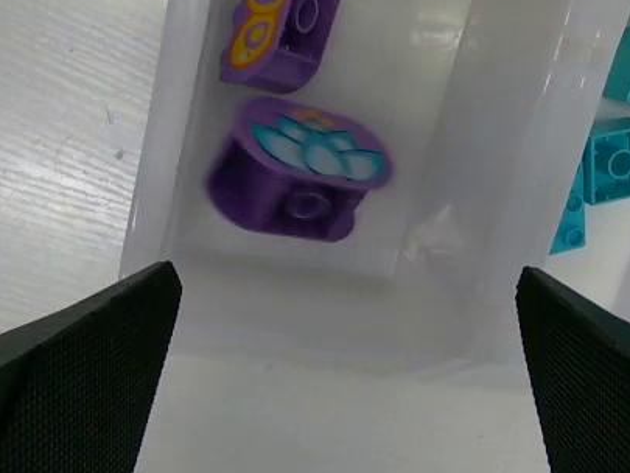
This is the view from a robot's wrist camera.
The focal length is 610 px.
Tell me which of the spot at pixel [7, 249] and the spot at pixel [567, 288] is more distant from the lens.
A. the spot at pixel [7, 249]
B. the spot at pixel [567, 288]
A
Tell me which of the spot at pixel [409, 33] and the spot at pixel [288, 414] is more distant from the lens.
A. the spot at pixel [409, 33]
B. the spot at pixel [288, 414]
B
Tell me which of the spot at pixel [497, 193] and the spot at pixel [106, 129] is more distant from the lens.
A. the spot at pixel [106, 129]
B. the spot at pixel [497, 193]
A
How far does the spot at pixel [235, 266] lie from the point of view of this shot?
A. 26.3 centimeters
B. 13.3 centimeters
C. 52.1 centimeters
A
